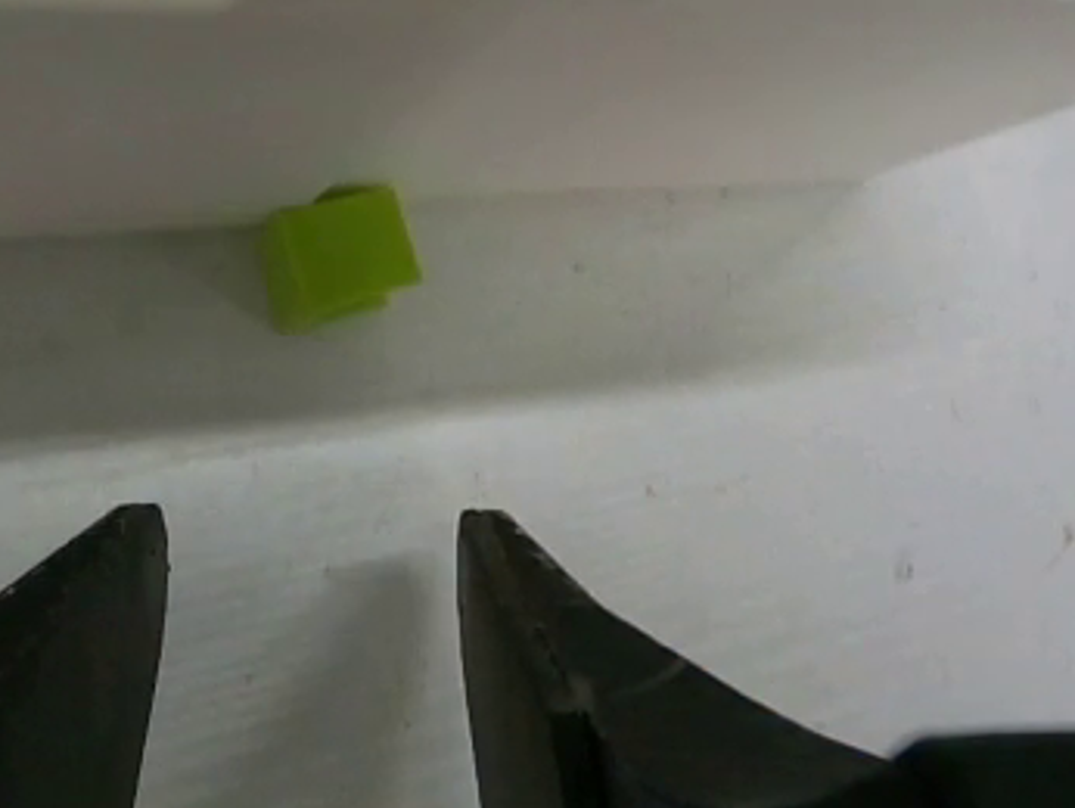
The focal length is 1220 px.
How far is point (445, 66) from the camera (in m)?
0.105
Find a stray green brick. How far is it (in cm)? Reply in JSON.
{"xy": [337, 253], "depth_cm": 15.2}
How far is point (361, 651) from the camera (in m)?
0.161
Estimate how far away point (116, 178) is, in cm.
13.1
